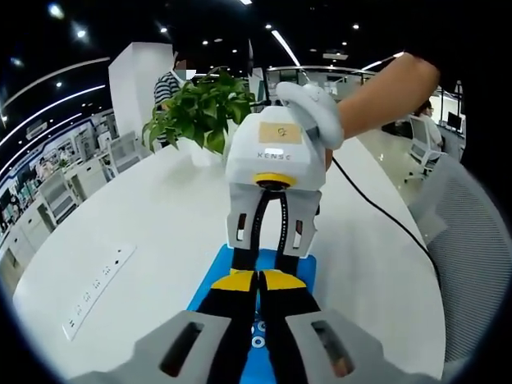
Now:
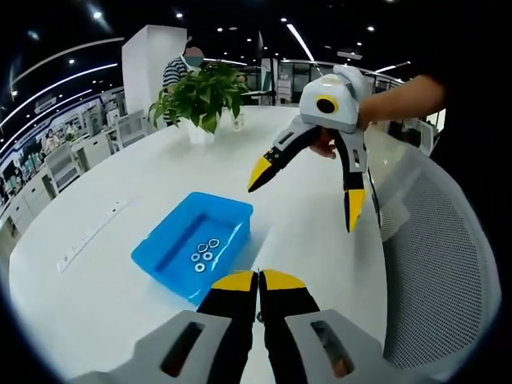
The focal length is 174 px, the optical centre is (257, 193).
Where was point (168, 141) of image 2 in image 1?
[168, 165]
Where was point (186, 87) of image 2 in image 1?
[184, 101]
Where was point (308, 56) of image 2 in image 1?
[294, 61]
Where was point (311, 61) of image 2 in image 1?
[297, 66]
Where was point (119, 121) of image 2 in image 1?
[111, 145]
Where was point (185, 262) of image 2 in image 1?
hidden
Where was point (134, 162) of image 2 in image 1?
[132, 192]
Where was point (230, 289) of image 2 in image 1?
on the gripper
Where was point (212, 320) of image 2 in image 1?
on the gripper
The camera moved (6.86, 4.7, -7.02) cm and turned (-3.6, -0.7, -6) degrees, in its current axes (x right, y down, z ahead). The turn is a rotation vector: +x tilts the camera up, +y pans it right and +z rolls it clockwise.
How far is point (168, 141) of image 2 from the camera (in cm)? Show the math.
Same point in image 1: (168, 165)
Lens distortion: too large to triangulate
Depth: about 76.5 cm
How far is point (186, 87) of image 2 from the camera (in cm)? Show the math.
Same point in image 1: (184, 101)
Lens distortion: too large to triangulate
Depth: about 51.2 cm
